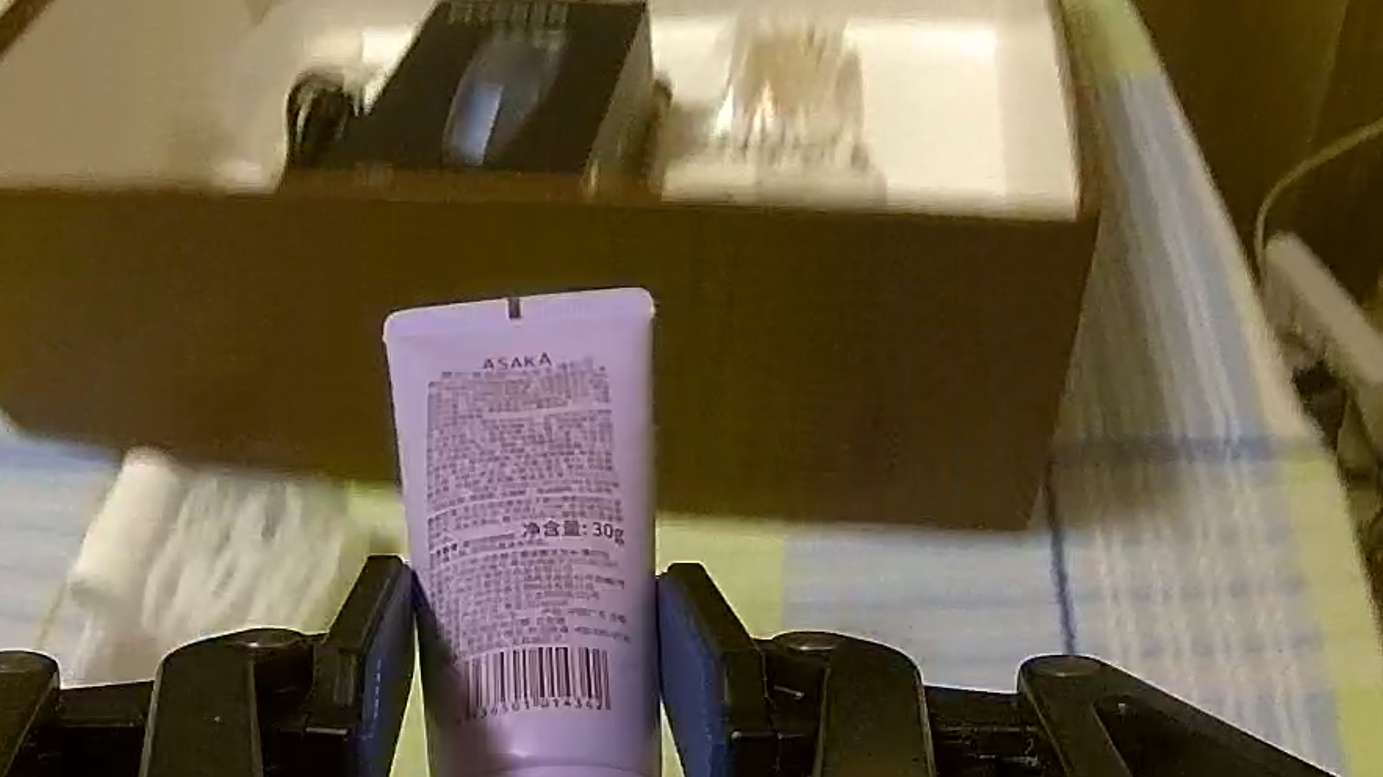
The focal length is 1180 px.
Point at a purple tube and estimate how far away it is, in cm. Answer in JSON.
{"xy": [523, 402], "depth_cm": 12.9}
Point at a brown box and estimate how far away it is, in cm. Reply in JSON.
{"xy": [88, 211], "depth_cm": 28.9}
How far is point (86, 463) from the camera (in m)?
0.385
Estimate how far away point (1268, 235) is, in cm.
75.1
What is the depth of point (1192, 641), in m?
0.263
